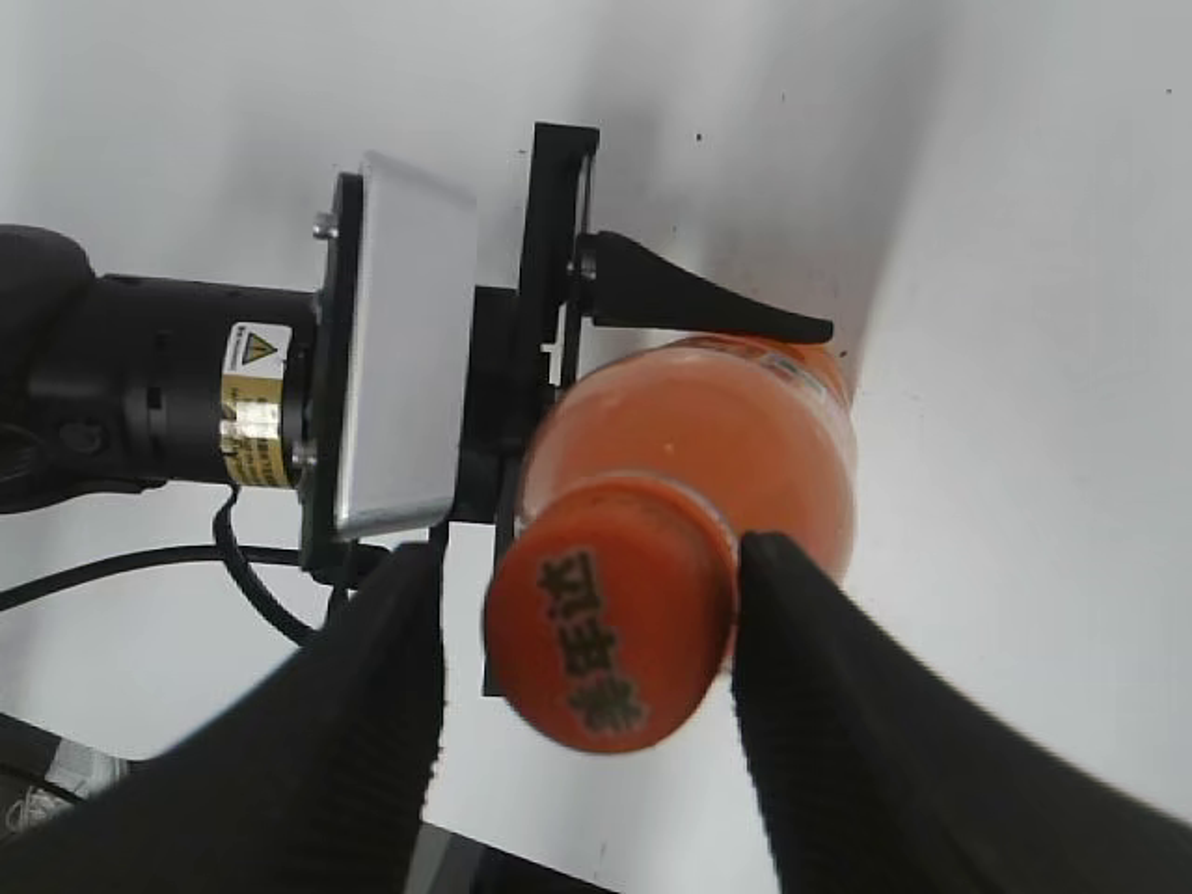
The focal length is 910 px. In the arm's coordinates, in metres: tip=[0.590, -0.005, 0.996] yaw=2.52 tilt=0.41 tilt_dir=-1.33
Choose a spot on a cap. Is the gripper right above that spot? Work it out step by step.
Cap: pixel (606, 634)
Going straight down, the gripper lands at: (591, 606)
Error right in the picture: about 0.007 m
Error up in the picture: about 0.004 m
Picture right, in the arm's axes = (cos(yaw), sin(yaw)) = (cos(2.52), sin(2.52)) = (-0.813, 0.582)
Picture up, in the arm's axes = (-sin(yaw), cos(yaw)) = (-0.582, -0.813)
Move = error right * picture right + error up * picture up = 0.007 * (-0.813, 0.582) + 0.004 * (-0.582, -0.813) = (-0.008, 0.001) m
New position = tip + move = (0.590, -0.005) + (-0.008, 0.001) = (0.582, -0.004) m
Length of the move = sqrt((-0.008)^2 + 0.001^2) = 0.008 m
Lined up (within 0.02 m)? 0.008 < 0.02, so yes
